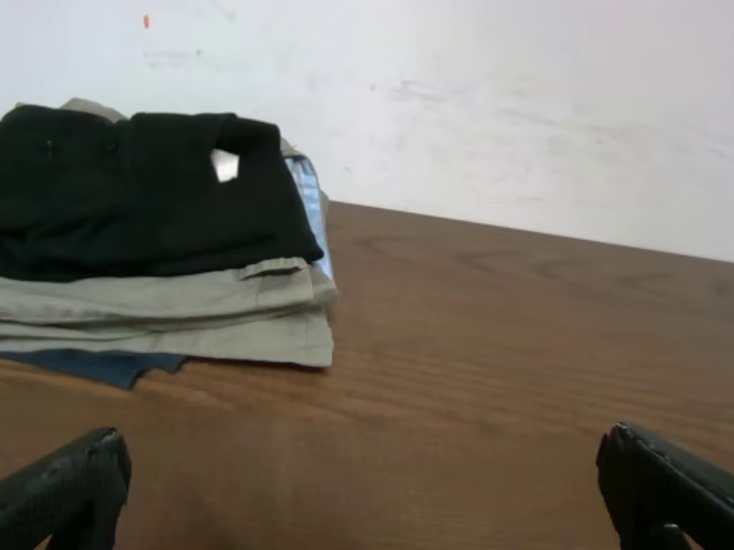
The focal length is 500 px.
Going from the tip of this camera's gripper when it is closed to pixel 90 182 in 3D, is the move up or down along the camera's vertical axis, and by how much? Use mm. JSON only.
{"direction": "up", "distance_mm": 96}

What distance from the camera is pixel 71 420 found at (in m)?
0.281

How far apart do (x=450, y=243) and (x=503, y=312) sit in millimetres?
133

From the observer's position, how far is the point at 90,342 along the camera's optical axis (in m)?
0.321

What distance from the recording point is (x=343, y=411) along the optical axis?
0.327 m

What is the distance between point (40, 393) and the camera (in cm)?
29.4

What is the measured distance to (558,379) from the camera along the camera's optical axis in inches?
15.68

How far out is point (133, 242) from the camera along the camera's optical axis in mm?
320

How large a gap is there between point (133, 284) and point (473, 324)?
27.7 centimetres

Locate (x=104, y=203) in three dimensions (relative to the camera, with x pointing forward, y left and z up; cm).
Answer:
(32.1, 17.0, 4.6)

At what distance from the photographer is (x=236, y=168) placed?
0.403 metres

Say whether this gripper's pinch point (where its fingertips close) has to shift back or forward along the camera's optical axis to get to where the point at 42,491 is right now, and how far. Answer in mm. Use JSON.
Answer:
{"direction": "back", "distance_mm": 25}

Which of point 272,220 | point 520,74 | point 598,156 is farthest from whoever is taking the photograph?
point 598,156

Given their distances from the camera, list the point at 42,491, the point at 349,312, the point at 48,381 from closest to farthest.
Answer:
the point at 42,491
the point at 48,381
the point at 349,312

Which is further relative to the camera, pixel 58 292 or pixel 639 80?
pixel 639 80

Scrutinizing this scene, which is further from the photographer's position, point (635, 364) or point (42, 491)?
point (635, 364)

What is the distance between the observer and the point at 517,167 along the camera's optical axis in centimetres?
60.4

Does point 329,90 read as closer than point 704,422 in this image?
No

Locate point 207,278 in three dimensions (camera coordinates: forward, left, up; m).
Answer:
(0.336, 0.108, -0.003)

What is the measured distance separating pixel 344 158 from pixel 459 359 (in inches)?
11.82

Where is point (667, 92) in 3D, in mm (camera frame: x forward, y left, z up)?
(562, -343, 209)

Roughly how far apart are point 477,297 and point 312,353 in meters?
0.206

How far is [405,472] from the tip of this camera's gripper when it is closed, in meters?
0.218

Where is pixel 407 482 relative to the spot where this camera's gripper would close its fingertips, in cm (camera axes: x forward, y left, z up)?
(19.5, -2.5, -8.7)

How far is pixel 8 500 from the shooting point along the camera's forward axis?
6.5 cm

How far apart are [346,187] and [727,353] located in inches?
17.29

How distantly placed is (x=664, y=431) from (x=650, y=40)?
16.33 inches
